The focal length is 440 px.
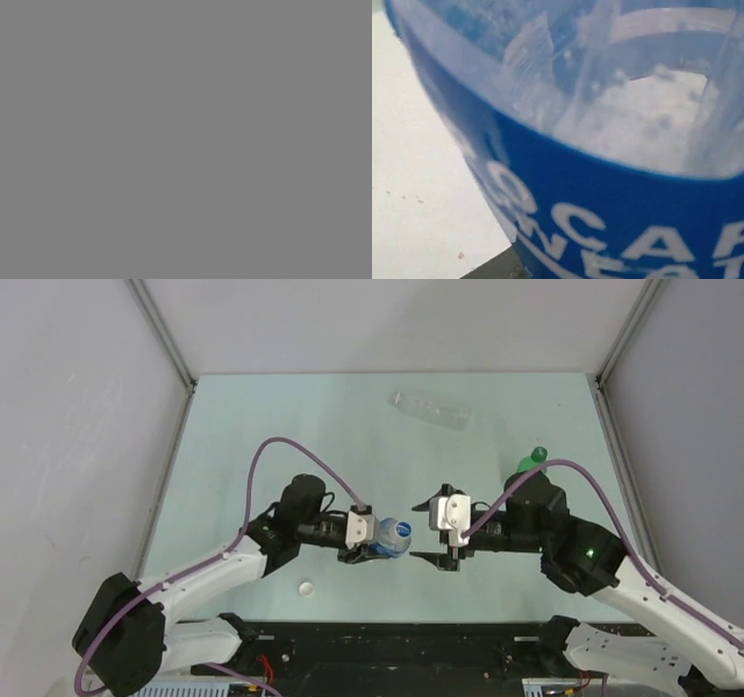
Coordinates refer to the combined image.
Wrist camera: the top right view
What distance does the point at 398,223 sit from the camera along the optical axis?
13.73 inches

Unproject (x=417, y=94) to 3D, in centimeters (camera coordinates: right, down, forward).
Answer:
(-11.4, -3.6, 39.4)

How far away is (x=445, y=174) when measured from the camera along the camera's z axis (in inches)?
13.88

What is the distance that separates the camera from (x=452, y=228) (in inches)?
13.02

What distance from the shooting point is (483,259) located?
31.3 centimetres

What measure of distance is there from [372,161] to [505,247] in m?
0.143

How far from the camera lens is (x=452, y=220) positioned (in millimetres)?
334

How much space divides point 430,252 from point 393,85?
0.515ft

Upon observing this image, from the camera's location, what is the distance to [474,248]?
0.318 metres

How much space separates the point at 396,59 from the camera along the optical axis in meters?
0.421

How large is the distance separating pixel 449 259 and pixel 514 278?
0.799ft

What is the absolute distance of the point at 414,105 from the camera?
0.391 metres

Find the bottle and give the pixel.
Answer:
[651, 178]

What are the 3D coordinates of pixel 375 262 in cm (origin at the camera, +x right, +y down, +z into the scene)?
(-13.2, 9.0, 34.2)
